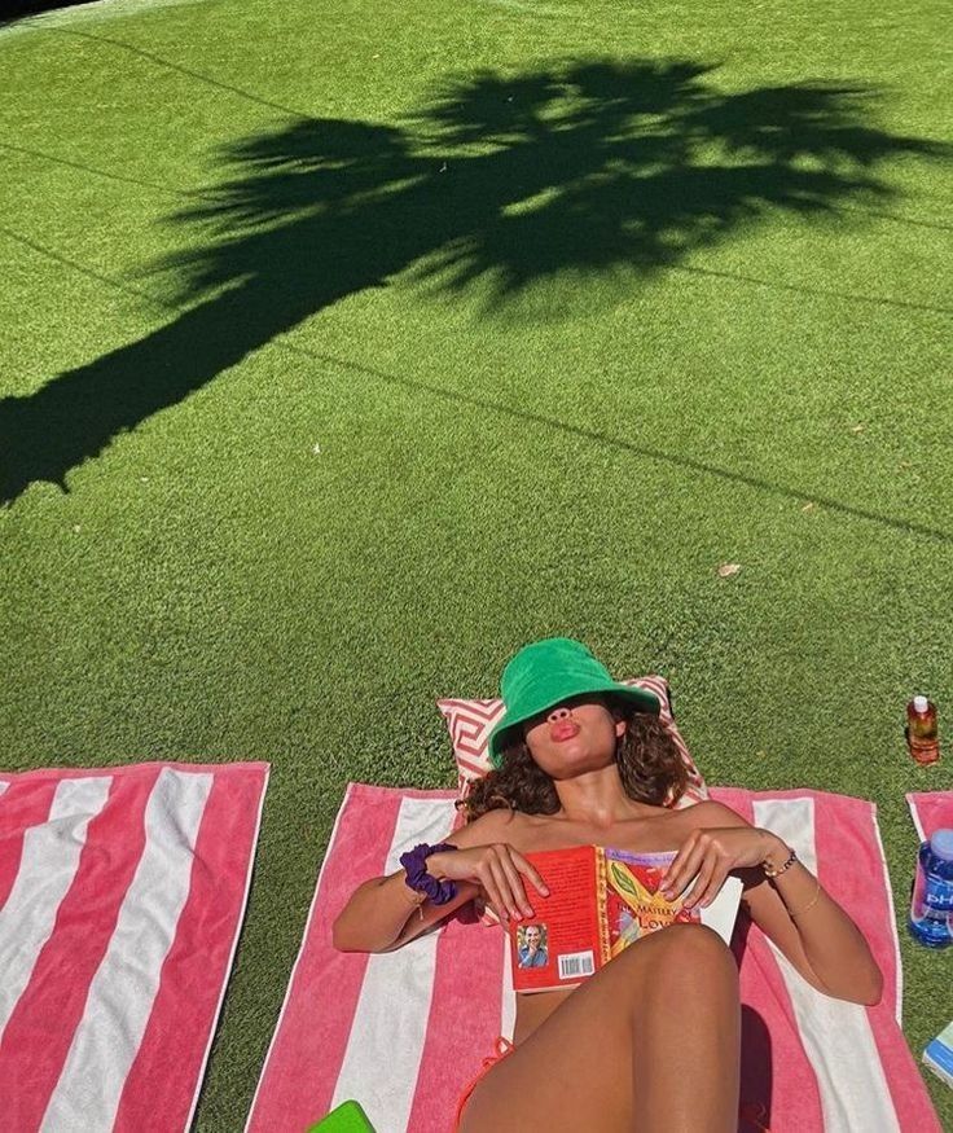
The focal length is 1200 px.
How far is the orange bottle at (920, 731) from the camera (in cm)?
406.2
